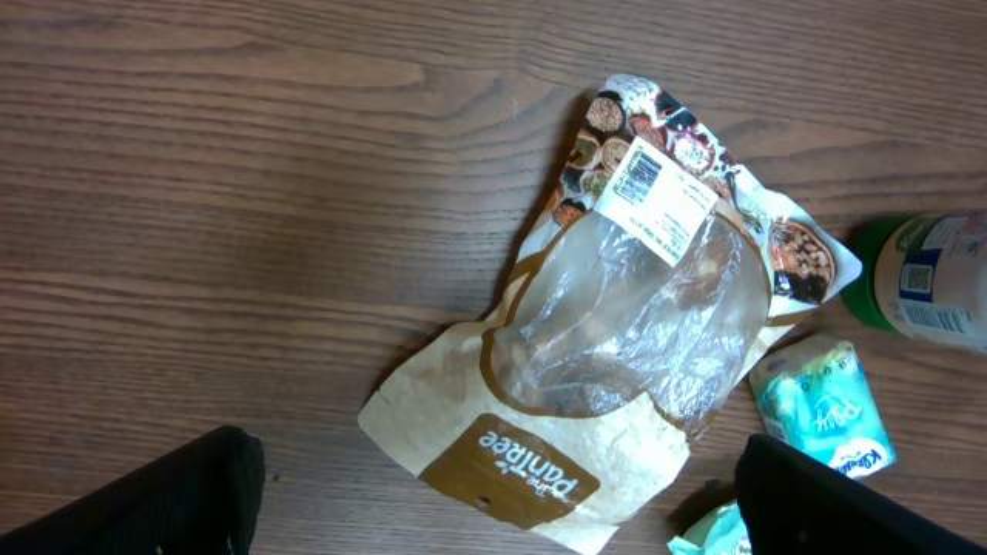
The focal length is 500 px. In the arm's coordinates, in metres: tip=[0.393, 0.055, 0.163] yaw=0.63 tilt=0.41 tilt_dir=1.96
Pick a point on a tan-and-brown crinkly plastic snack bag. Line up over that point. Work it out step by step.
Tan-and-brown crinkly plastic snack bag: pixel (543, 413)
Where the gripper would land: (462, 331)
Gap right in the picture ≈ 0.035 m
Gap up in the picture ≈ -0.033 m
Picture right, in the arm's axes = (cos(yaw), sin(yaw)) = (cos(0.63), sin(0.63)) = (0.808, 0.589)
Picture up, in the arm's axes = (-sin(yaw), cos(yaw)) = (-0.589, 0.808)
Move = gap right × picture right + gap up × picture up = 0.035 × (0.808, 0.589) + (-0.033) × (-0.589, 0.808) = (0.048, -0.006) m
New position = tip + move = (0.393, 0.055) + (0.048, -0.006) = (0.441, 0.049) m
Length of the move = √(0.048² + (-0.006)²) = 0.048 m
Lined up already (within 0.02 m)? 0.048 ≥ 0.02, so no
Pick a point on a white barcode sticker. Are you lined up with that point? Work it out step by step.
White barcode sticker: pixel (656, 201)
Where the gripper would land: (462, 331)
Gap right in the picture ≈ 0.084 m
Gap up in the picture ≈ 0.061 m
Picture right, in the arm's axes = (cos(yaw), sin(yaw)) = (cos(0.63), sin(0.63)) = (0.808, 0.589)
Picture up, in the arm's axes = (-sin(yaw), cos(yaw)) = (-0.589, 0.808)
Move = gap right × picture right + gap up × picture up = 0.084 × (0.808, 0.589) + 0.061 × (-0.589, 0.808) = (0.032, 0.099) m
New position = tip + move = (0.393, 0.055) + (0.032, 0.099) = (0.425, 0.154) m
Length of the move = √(0.032² + 0.099²) = 0.104 m
Lined up (within 0.02 m)? 0.104 ≥ 0.02, so no
